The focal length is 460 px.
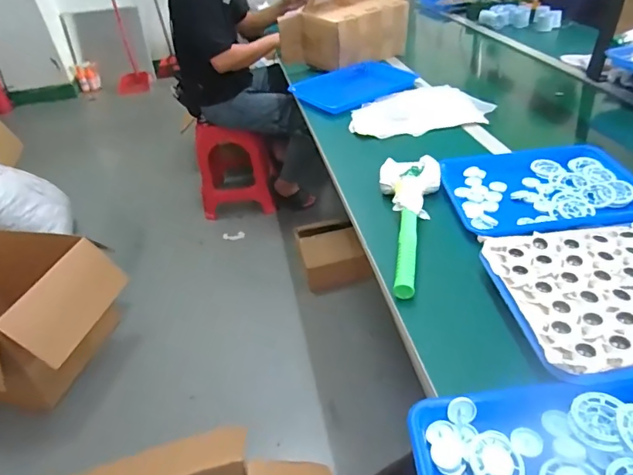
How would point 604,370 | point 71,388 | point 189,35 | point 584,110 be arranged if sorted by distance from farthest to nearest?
point 189,35, point 71,388, point 584,110, point 604,370

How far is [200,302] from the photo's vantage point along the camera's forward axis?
6.729 feet

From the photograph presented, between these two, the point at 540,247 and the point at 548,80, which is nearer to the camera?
the point at 540,247

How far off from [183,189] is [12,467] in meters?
1.348

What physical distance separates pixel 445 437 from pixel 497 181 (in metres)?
0.561

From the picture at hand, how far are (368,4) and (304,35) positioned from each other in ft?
0.863

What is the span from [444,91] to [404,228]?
65.7cm

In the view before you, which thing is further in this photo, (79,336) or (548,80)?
(548,80)

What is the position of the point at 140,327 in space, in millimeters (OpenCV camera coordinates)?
(-715, 366, 1917)

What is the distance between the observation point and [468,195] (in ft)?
2.811

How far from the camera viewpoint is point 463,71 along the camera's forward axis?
83.20 inches

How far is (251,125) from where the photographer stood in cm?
189.8

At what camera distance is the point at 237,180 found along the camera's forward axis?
2.150m

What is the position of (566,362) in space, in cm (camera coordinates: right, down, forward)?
(28.9, 14.4, 52.3)

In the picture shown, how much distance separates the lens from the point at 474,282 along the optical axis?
0.675 metres

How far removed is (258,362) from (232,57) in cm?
127.1

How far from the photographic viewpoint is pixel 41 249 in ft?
5.705

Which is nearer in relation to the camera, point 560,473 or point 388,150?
point 560,473

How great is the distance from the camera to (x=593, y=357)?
514 mm

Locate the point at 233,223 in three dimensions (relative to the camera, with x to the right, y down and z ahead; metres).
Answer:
(-0.378, -0.062, 2.147)

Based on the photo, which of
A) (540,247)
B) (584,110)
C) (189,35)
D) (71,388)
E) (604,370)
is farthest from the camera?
(189,35)

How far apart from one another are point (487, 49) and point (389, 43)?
93.0 centimetres

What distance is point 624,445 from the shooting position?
44.0 cm
